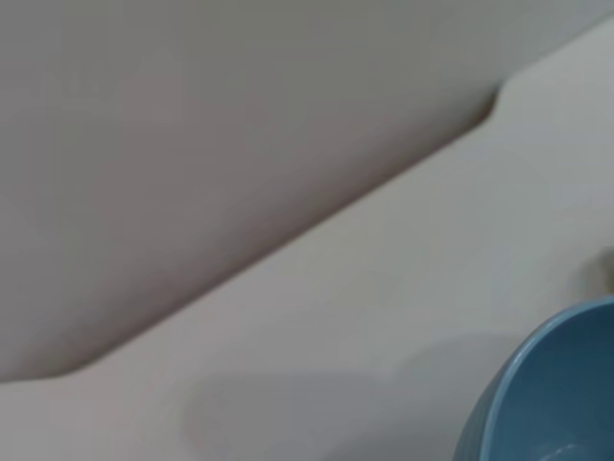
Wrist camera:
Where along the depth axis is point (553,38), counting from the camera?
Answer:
Approx. 45.5 centimetres.
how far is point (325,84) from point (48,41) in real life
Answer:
Approx. 15.4 centimetres.
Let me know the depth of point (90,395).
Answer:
Approx. 31.4 centimetres.
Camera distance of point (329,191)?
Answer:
Approx. 40.2 centimetres.
